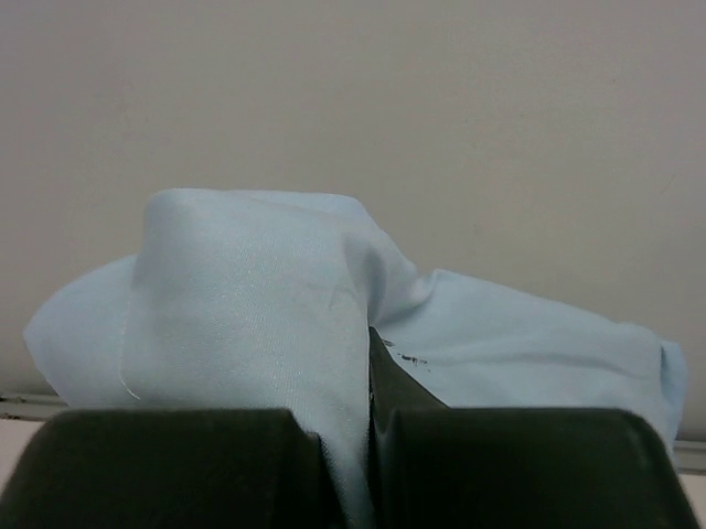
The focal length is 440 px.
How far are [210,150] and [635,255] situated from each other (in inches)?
17.51

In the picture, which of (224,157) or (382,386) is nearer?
(382,386)

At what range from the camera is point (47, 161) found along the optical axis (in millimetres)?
459

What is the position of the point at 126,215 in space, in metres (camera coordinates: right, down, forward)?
(-0.265, -0.059, 0.492)

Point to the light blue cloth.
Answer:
(243, 298)

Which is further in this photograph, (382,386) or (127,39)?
(127,39)

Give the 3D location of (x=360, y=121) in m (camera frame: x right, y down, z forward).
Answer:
(0.002, -0.132, 0.391)

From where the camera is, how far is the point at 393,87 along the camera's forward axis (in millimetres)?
369

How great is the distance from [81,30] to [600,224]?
0.507 meters

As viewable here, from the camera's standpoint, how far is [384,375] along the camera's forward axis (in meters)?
0.098

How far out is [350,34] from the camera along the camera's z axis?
0.347m

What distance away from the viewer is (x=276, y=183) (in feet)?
1.454

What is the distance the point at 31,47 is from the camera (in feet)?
1.255

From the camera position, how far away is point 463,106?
0.372 meters

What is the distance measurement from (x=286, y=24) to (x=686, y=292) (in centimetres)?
48.2

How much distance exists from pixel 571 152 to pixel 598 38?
93mm

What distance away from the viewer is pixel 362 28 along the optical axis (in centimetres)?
34.3
